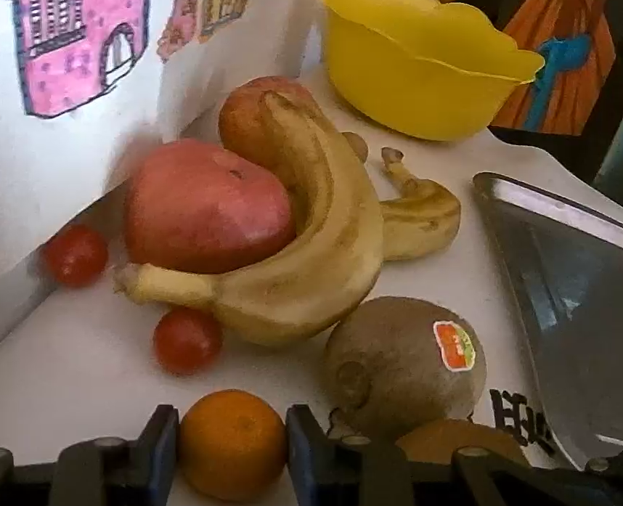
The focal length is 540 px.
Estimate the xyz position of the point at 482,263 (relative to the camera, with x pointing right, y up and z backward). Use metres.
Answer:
(0.108, -0.005, -0.328)

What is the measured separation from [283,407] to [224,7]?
0.706 ft

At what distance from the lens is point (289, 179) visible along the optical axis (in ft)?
0.812

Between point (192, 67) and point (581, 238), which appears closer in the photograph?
point (192, 67)

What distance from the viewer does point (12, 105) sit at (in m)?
0.134

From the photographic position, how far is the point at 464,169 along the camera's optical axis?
17.96 inches

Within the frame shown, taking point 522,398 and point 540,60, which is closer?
point 522,398

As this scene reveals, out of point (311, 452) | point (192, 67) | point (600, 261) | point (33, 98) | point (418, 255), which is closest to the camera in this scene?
point (311, 452)

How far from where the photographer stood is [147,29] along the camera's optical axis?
0.633 feet

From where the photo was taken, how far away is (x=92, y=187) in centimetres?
18.9

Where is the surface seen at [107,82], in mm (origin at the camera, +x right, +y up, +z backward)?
(-72, 64, -180)

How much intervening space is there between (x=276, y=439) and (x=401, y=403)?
4.5cm

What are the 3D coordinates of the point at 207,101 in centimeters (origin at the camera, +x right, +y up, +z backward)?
(-6.0, 9.1, -30.9)

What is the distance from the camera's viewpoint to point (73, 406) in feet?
0.522

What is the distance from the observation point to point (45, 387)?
16.1 centimetres

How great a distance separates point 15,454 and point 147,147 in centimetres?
14.1

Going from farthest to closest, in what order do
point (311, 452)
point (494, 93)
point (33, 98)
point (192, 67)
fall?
point (494, 93), point (192, 67), point (33, 98), point (311, 452)

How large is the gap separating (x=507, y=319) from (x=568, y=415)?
0.069 metres

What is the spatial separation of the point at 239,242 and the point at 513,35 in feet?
2.840

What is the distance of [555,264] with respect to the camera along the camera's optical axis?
36.1 cm

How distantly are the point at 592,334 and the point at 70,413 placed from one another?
29.5 cm

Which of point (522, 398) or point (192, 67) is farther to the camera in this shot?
point (192, 67)

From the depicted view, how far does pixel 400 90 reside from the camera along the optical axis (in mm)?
427
